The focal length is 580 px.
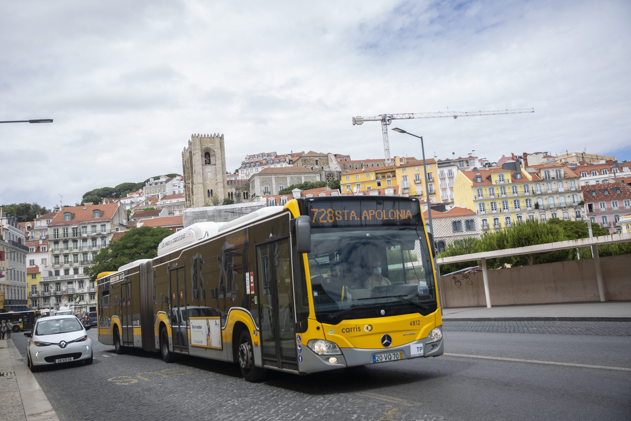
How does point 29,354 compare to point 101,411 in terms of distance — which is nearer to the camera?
point 101,411

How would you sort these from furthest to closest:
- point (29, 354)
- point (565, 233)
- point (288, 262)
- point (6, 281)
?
point (6, 281) > point (565, 233) > point (29, 354) > point (288, 262)

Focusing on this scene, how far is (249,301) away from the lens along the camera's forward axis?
33.3 feet

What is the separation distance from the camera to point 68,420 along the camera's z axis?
27.9 ft

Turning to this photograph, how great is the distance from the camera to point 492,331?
17031 mm

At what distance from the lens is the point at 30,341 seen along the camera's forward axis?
675 inches

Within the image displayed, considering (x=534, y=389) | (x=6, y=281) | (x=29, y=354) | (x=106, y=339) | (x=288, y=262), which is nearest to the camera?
(x=534, y=389)

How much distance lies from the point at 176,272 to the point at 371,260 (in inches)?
291

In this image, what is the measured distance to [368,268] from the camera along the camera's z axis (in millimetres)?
8531

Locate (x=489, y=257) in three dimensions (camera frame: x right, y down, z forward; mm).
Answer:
(7598, 2045, 25516)

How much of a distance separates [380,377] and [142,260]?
1061cm

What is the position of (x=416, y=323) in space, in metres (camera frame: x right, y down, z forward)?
(1.50, 1.68, 8.66)

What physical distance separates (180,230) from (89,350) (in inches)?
186

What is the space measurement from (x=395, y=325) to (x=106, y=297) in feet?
53.9

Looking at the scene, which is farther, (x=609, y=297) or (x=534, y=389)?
(x=609, y=297)

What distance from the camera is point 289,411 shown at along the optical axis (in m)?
7.41

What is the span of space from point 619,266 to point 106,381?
19527 mm

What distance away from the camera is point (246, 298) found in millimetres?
10305

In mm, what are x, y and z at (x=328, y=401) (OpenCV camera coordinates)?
(170, 2561, 7859)

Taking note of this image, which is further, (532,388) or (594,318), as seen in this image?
(594,318)

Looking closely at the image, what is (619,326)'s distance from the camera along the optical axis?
15219 mm

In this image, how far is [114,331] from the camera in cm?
2109

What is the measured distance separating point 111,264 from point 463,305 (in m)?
58.5
